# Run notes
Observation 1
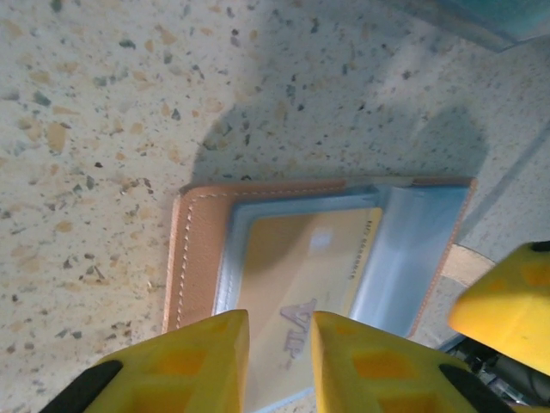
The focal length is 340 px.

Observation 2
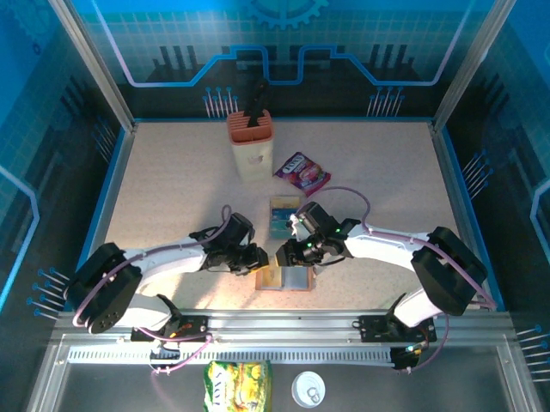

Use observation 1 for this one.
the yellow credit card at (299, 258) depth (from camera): 10.7 centimetres.
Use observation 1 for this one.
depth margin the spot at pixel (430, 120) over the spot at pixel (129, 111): 6.5 centimetres.
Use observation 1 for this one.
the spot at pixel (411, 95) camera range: 12.3 centimetres.
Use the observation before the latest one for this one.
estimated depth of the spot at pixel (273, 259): 10.1 centimetres.
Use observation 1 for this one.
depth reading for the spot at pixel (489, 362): 35.2 centimetres.
